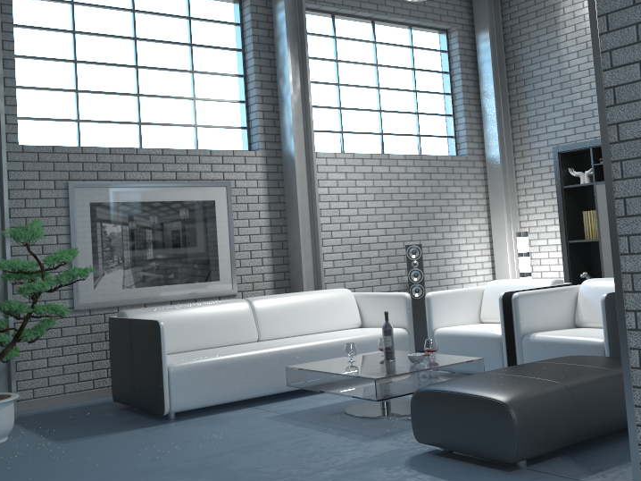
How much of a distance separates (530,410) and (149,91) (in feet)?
15.0

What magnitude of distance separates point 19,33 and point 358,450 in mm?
4299

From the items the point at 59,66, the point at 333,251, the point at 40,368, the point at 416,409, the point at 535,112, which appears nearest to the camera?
the point at 416,409

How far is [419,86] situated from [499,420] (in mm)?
5868

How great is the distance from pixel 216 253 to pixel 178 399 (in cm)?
200

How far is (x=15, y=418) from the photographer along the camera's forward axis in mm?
5582

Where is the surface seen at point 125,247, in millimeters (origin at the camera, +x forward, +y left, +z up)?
(6438, 1597, -55)

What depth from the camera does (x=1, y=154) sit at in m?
5.62

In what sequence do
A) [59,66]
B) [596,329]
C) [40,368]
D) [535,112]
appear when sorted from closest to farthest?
[596,329] → [40,368] → [59,66] → [535,112]

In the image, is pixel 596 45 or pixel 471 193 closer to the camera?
pixel 596 45

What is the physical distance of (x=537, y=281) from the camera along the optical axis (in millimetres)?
6272

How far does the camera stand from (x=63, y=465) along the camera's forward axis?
4.20 meters

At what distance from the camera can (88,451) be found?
447cm

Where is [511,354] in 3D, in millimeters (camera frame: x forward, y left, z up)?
(5713, -1354, -803)

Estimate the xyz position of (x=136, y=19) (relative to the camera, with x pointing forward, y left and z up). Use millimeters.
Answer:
(6823, 1622, 1943)

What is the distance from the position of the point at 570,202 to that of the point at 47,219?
16.4ft

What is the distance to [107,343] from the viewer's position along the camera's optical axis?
6328 mm

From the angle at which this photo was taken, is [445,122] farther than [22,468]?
Yes

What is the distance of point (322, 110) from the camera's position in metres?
8.02

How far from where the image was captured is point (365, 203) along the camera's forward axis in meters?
8.03

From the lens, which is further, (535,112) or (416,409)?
(535,112)

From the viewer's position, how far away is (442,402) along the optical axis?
3.85m

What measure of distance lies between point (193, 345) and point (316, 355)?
0.91 m
